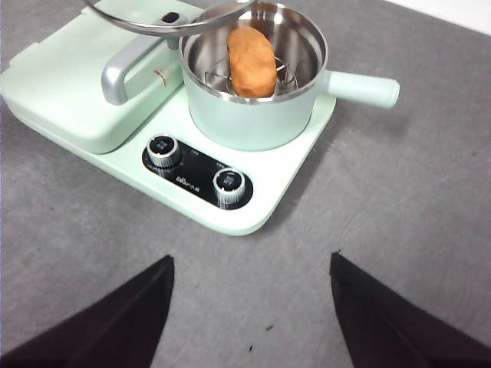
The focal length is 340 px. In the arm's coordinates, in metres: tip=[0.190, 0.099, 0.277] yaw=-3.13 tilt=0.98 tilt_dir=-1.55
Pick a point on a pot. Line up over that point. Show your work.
Pot: pixel (253, 115)
Spot straight below the gripper: (254, 366)
Offset right in the picture ~ -0.001 m
Offset up in the picture ~ 0.206 m
Picture right, in the arm's axes = (cos(yaw), sin(yaw)) = (cos(-3.13), sin(-3.13)) = (-1.000, -0.012)
Picture up, in the arm's axes = (-sin(yaw), cos(yaw)) = (0.012, -1.000)
Move = offset right * picture right + offset up * picture up = -0.001 * (-1.000, -0.012) + 0.206 * (0.012, -1.000) = (0.003, -0.206) m
Goal = tip + move = (0.190, 0.099) + (0.003, -0.206) = (0.193, -0.107) m
Length of the move = sqrt(0.003**2 + (-0.206)**2) = 0.206 m
Lined up to begin with (within 0.02 m)? 0.206 >= 0.02, so no
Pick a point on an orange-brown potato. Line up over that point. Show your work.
Orange-brown potato: pixel (252, 62)
Spot straight below the gripper: (254, 366)
Offset right in the picture ~ -0.001 m
Offset up in the picture ~ 0.259 m
Picture right, in the arm's axes = (cos(yaw), sin(yaw)) = (cos(-3.13), sin(-3.13)) = (-1.000, -0.012)
Picture up, in the arm's axes = (-sin(yaw), cos(yaw)) = (0.012, -1.000)
Move = offset right * picture right + offset up * picture up = -0.001 * (-1.000, -0.012) + 0.259 * (0.012, -1.000) = (0.004, -0.259) m
Goal = tip + move = (0.190, 0.099) + (0.004, -0.259) = (0.194, -0.160) m
Length of the move = sqrt(0.004**2 + (-0.259)**2) = 0.259 m
Lined up to begin with (within 0.02 m)? 0.259 >= 0.02, so no
